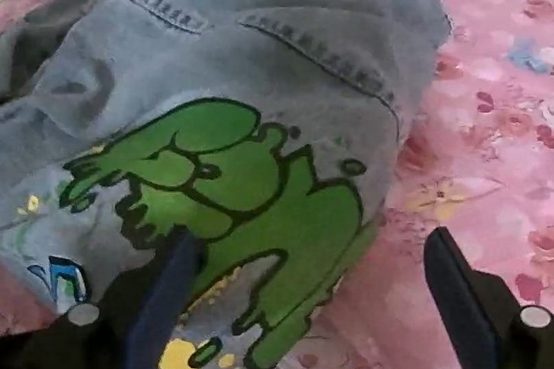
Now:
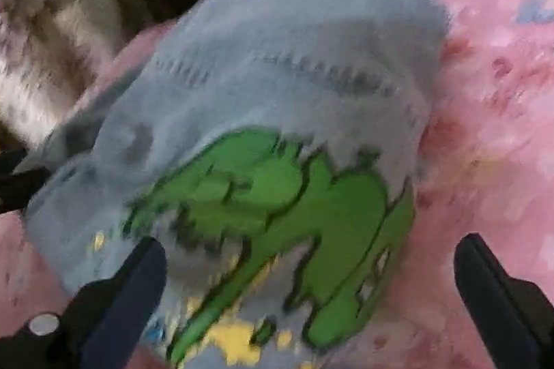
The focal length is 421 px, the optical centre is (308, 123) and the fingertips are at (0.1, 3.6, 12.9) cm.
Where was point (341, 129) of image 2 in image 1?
[330, 131]
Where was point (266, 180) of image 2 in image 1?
[237, 172]
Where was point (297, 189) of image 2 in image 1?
[271, 193]
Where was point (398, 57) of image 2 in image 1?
[401, 63]
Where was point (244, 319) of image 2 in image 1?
[187, 335]
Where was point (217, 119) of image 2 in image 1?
[192, 81]
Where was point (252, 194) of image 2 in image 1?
[218, 185]
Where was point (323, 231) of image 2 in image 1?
[290, 249]
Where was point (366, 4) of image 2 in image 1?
out of view
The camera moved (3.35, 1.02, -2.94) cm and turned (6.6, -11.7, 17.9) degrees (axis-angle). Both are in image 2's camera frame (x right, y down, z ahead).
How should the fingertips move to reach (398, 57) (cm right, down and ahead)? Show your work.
Match in image 1: (401, 63)
Lens distortion: small
Without the rotation = (401, 63) rotated by (-6.6, 11.7, -17.9) degrees = (476, 68)
Parallax in x = 476 - 398 = 78 px
Pixels from centre = 476 - 308 = 168 px
Depth = (focal length × move right - pixels from centre × move ahead) / parallax = (421 × 3.35 - 168 × (-2.94)) / 78 = (1410.35 - (-493.92)) / 78 = 1904.27 / 78 = 24.4 cm
Right of the camera = (x - centre x) × depth / focal length = (398 - 308) × 24.4 / 421 = 5.2 cm
Down from the camera = (y - centre y) × depth / focal length = (57 - 123) × 24.4 / 421 = -3.8 cm
Offset = (right, down, depth) - fingertips = (5.2, -3.8, 24.4) - (0.1, 3.6, 12.9) = (5.1, -7.4, 11.5) cm
If I closed now, would that point be between the fingertips? no
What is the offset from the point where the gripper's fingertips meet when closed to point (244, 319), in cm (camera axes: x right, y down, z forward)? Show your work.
Match in image 1: (187, 335)
Lens distortion: large, but it has little effect on this depth
Without the rotation = (187, 335) rotated by (-6.6, 11.7, -17.9) degrees = (351, 409)
Parallax in x = 351 - 244 = 107 px
Pixels from centre = 351 - 308 = 43 px
Depth = (focal length × move right - pixels from centre × move ahead) / parallax = (421 × 3.35 - 43 × (-2.94)) / 107 = (1410.35 - (-126.42)) / 107 = 1536.77 / 107 = 14.4 cm
Right of the camera ≈ -2.4 cm
Down from the camera ≈ 7.3 cm
Offset = (right, down, depth) - fingertips = (-2.4, 7.3, 14.4) - (0.1, 3.6, 12.9) = (-2.5, 3.7, 1.5) cm
If I closed now, would that point be between the fingertips? no
